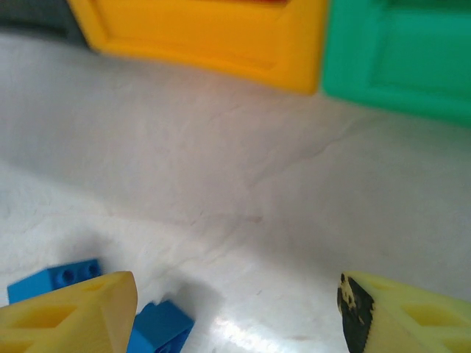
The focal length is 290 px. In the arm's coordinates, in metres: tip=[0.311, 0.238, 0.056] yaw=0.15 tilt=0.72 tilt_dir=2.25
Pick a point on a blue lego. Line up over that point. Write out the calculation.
Blue lego: at (163, 327)
Spot straight below the gripper: (274, 266)
Offset right in the picture ≈ -0.050 m
Offset up in the picture ≈ -0.028 m
Picture right, in the arm's axes = (cos(yaw), sin(yaw)) = (cos(0.15), sin(0.15)) = (0.989, 0.149)
Picture up, in the arm's axes = (-sin(yaw), cos(yaw)) = (-0.149, 0.989)
Move = offset right × picture right + offset up × picture up = -0.050 × (0.989, 0.149) + (-0.028) × (-0.149, 0.989) = (-0.045, -0.035) m
New position = tip + move = (0.311, 0.238) + (-0.045, -0.035) = (0.266, 0.203) m
Length of the move = √((-0.045)² + (-0.035)²) = 0.057 m
Lined up to begin with (within 0.02 m)? 0.057 ≥ 0.02, so no
